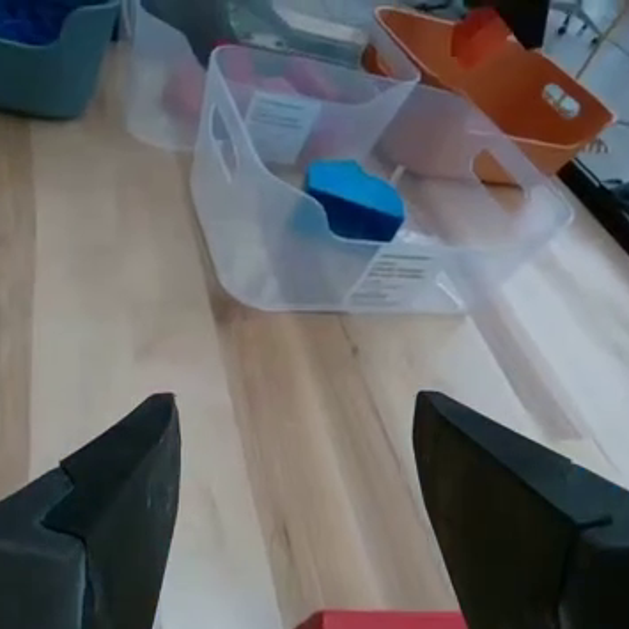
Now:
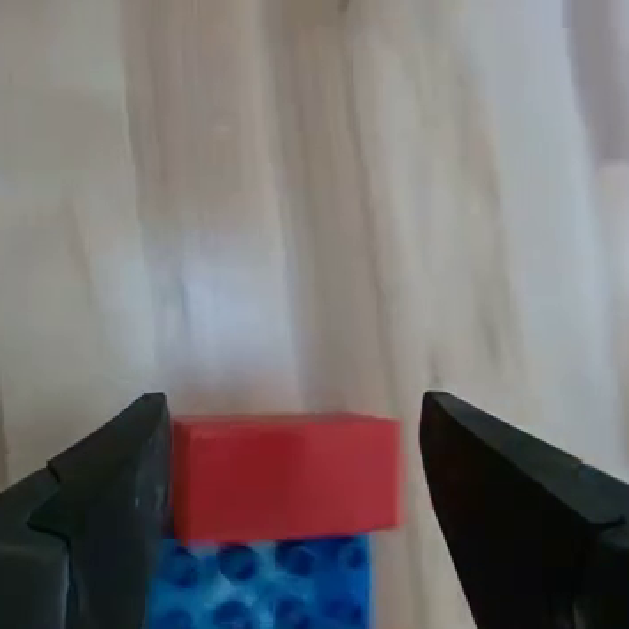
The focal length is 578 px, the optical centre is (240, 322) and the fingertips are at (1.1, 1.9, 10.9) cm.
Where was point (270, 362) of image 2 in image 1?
[361, 596]
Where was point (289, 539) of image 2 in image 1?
out of view
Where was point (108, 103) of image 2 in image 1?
[222, 411]
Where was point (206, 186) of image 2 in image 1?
[288, 460]
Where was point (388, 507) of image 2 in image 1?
out of view
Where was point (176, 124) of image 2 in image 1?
[264, 423]
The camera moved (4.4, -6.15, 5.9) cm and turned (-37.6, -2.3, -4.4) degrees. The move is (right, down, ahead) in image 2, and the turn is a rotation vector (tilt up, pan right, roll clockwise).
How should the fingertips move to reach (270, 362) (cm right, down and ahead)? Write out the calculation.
Same point in image 1: (361, 596)
Lens distortion: small
Corrected for the turn = (361, 596) rotated by (37.6, 2.3, 4.4) degrees = (370, 206)
Disparity in y = 206 − 362 = -156 px
Pixels from centre = 206 − 322 = -116 px
Depth = (focal length × move down − pixels from centre × move ahead) ÷ disparity = (578 × (-6.15) − (-116) × 5.9) ÷ (-156) = (-3554.7 − (-684.4)) ÷ (-156) = -2870.3 ÷ (-156) = 18.4 cm
Right of the camera = (x − centre x) × depth ÷ focal length = (270 − 240) × 18.4 ÷ 578 = 1.0 cm
Down from the camera = (y − centre y) × depth ÷ focal length = (362 − 322) × 18.4 ÷ 578 = 1.3 cm
Offset = (right, down, depth) − fingertips = (1.0, 1.3, 18.4) − (1.1, 1.9, 10.9) = (-0.1, -0.6, 7.5) cm
Between the fingers? no
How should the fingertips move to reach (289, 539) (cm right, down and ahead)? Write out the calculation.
Same point in image 1: out of view, so can't triangulate
Estimated depth ≈ 15.2 cm
Right of the camera = (x − centre x) × depth ÷ focal length = (289 − 240) × 15.2 ÷ 578 = 1.3 cm
Down from the camera = (y − centre y) × depth ÷ focal length = (539 − 322) × 15.2 ÷ 578 = 5.7 cm
Offset = (right, down, depth) − fingertips = (1.3, 5.7, 15.2) − (1.1, 1.9, 10.9) = (0.2, 3.8, 4.3) cm
Between the fingers? no
